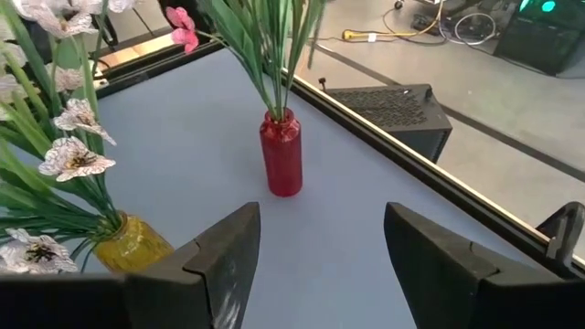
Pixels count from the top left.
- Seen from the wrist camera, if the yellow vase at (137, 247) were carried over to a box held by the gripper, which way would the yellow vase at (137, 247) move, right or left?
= right
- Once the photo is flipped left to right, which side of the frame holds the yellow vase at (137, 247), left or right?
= right
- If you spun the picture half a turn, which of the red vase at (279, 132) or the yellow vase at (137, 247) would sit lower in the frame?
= the red vase
